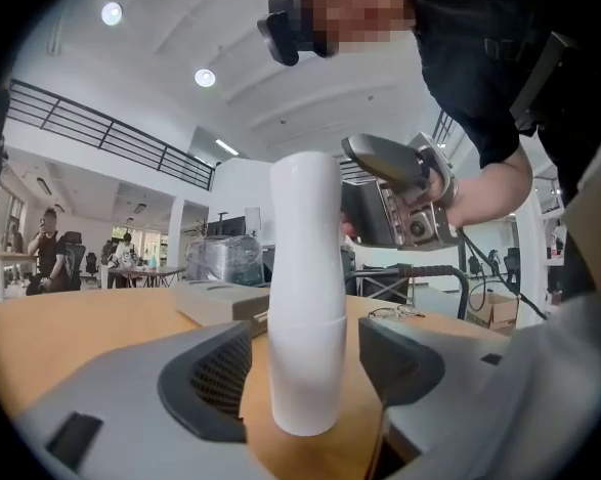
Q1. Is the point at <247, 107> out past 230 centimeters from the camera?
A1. Yes

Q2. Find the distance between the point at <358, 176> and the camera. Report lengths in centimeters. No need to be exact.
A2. 503 centimeters

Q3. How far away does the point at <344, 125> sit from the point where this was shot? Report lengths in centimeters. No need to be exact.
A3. 595 centimeters

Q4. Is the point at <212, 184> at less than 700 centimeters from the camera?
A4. Yes

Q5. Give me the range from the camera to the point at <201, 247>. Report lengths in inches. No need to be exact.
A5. 58 inches

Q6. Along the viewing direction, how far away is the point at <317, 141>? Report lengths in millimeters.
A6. 7110 millimeters

